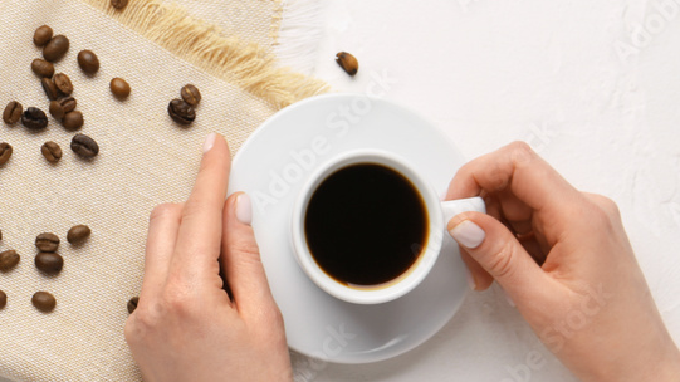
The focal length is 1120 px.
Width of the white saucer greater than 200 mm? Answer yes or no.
No
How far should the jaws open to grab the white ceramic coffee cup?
Best guess: 73 mm.
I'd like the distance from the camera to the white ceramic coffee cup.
546 mm.
